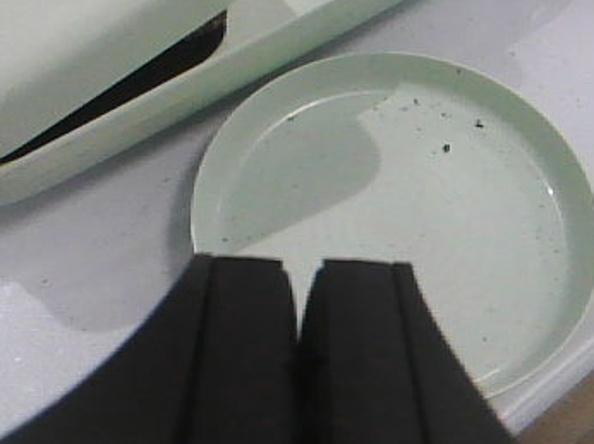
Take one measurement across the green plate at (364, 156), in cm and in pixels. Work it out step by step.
True size ≈ 18.2 cm
Edge pixels: (235, 111), (591, 286)
Size in the image = √((591 − 235)² + (286 − 111)²) = 397 px
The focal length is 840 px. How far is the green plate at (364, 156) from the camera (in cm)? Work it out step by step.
Depth = focal length × true size / size in the image = 840 × 18.2 / 397 = 38.5 cm
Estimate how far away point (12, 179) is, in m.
0.35
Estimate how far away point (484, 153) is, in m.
0.42
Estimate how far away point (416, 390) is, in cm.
8.6
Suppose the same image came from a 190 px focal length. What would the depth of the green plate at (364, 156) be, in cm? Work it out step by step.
Depth = focal length × true size / size in the image = 190 × 18.2 / 397 = 8.7 cm
